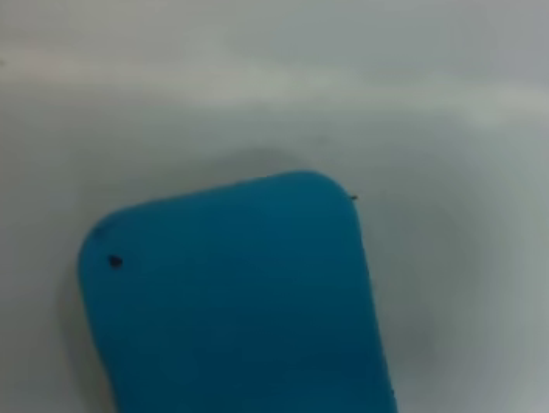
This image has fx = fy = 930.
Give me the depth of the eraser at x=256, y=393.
Around 6.8 inches.
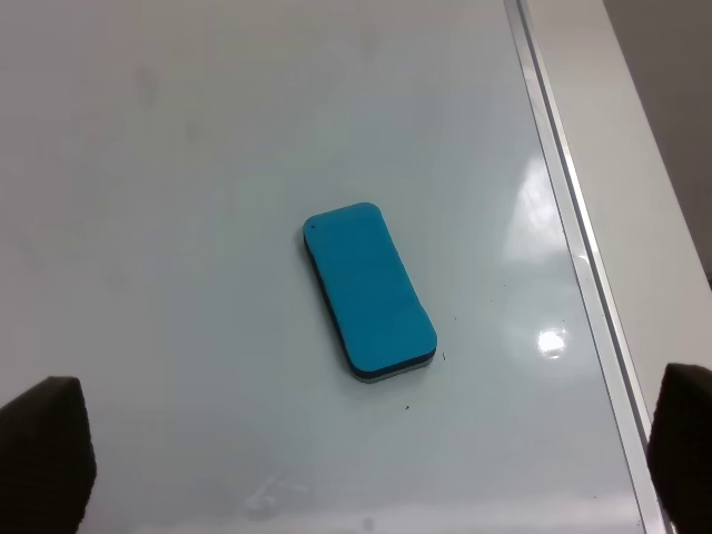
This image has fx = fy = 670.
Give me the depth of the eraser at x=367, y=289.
Around 15.2 inches.
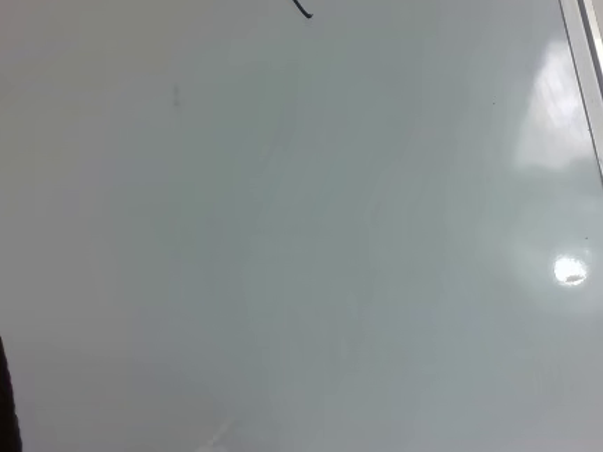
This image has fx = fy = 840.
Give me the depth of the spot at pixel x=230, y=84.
Around 17.6 inches.
